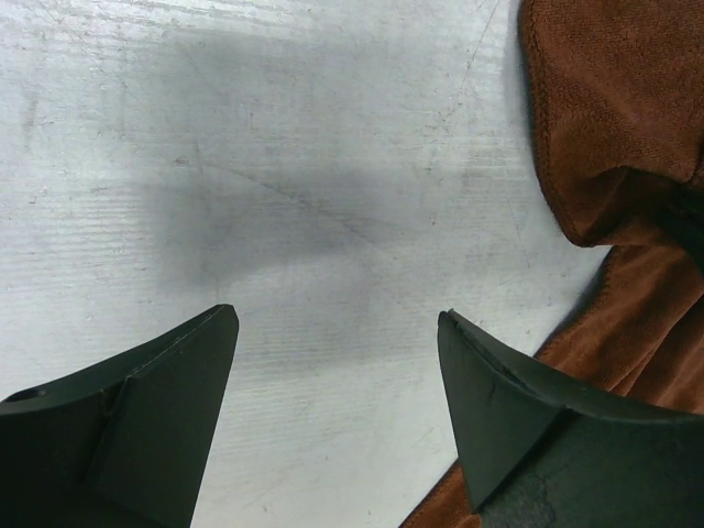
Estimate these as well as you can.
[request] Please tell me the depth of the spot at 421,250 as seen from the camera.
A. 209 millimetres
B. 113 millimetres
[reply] A
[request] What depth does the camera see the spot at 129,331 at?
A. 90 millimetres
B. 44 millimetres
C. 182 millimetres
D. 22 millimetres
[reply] C
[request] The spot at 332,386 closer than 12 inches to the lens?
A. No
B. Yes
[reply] B
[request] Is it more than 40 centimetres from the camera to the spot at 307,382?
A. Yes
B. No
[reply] B
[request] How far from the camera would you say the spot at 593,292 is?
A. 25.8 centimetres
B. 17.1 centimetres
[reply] A
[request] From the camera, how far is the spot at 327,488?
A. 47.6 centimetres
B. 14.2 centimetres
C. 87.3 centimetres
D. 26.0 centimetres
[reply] D
